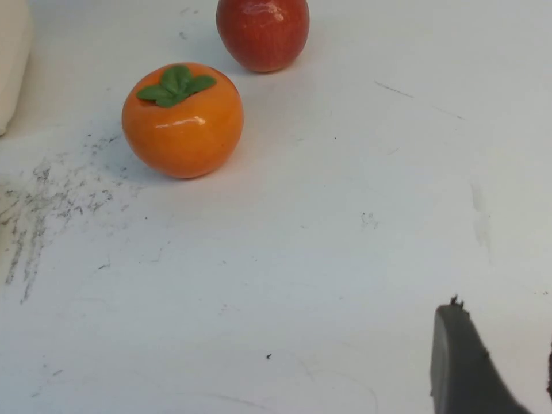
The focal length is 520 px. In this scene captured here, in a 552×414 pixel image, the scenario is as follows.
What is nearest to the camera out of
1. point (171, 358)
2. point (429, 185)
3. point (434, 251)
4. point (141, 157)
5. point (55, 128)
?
point (171, 358)

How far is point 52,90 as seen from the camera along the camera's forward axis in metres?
0.52

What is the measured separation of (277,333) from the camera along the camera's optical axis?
266 millimetres

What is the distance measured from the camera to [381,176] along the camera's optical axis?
0.34 meters

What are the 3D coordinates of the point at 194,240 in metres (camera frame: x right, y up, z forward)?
(-0.051, -0.021, 0.329)

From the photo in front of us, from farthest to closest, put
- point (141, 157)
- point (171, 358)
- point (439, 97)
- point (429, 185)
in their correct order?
point (439, 97)
point (141, 157)
point (429, 185)
point (171, 358)

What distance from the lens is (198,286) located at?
0.983 ft

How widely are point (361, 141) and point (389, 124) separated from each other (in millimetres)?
29

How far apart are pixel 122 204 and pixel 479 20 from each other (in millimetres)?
365

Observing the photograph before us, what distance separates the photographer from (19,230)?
1.199ft

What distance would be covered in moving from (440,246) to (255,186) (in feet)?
0.43

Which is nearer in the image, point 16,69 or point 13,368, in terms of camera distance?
point 13,368

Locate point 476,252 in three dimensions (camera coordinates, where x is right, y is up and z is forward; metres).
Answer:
(0.111, -0.025, 0.282)

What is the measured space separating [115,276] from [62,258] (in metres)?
0.04

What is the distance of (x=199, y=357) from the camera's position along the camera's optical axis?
0.26 m

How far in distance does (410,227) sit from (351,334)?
3.25 inches

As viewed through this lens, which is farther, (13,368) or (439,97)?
(439,97)

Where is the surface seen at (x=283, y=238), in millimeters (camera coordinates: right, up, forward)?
(5, -19, 316)

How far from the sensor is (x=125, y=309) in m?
0.30

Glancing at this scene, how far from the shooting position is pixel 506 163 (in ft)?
1.09

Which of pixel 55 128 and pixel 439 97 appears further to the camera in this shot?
pixel 55 128

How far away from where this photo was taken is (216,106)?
347 millimetres

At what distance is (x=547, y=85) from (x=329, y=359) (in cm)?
28.3
